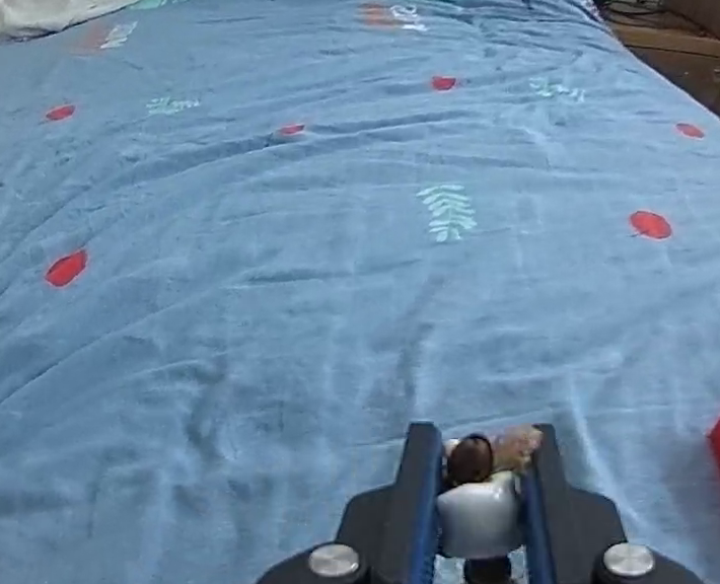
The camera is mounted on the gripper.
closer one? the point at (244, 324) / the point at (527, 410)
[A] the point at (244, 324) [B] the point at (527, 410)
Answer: [B]
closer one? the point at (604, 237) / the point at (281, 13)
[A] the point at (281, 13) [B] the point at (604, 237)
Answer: [B]
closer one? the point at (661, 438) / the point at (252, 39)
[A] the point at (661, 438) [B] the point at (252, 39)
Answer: [A]
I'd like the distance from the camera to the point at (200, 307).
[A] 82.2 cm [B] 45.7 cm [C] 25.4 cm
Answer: [B]
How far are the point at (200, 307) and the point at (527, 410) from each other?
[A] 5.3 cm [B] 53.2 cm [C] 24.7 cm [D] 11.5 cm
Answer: [C]
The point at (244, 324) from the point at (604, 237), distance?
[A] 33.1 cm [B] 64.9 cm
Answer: [A]
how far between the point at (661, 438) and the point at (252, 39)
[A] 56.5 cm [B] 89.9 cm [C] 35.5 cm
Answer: [B]
